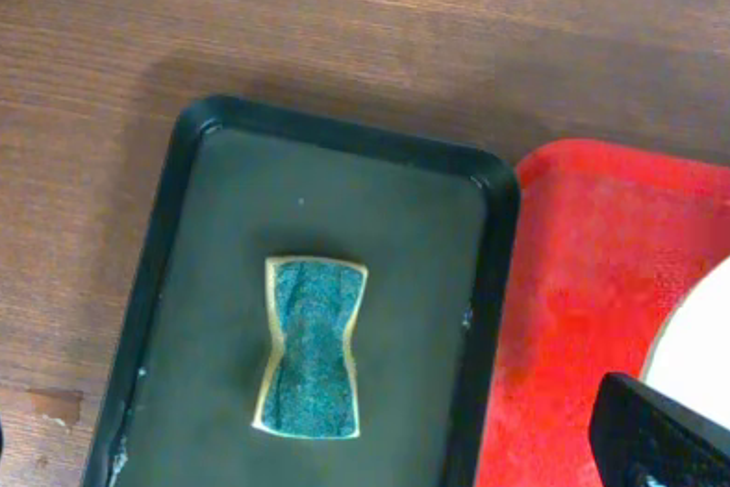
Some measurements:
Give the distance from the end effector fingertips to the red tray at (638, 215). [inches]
13.0 inches
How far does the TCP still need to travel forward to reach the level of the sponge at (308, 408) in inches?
6.2 inches
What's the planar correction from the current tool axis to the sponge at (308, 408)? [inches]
right by 0.2 inches, then down by 6.3 inches
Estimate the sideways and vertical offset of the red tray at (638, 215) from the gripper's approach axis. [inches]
right by 7.9 inches, then down by 3.7 inches
